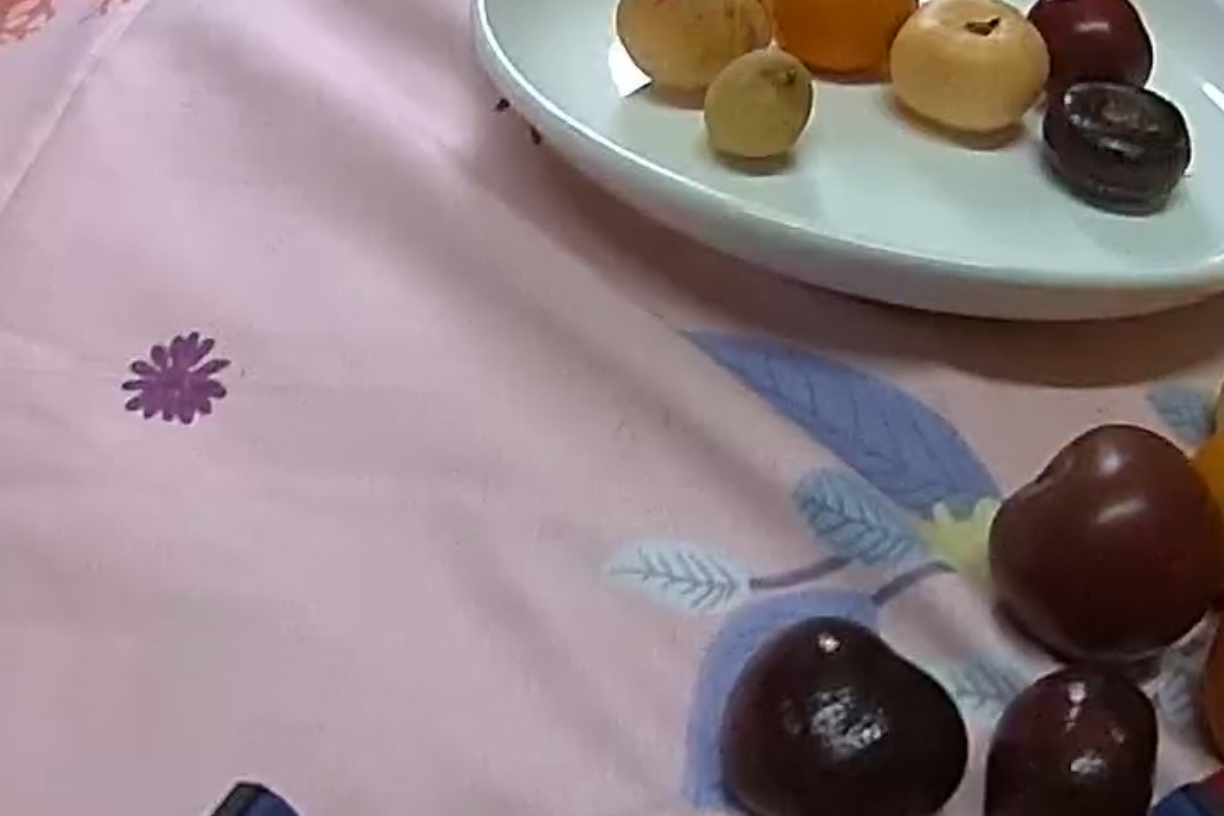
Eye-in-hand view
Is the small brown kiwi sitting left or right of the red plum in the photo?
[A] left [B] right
A
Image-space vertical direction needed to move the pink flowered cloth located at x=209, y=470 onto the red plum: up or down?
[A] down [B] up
B
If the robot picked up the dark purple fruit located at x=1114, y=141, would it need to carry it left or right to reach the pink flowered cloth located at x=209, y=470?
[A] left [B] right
A
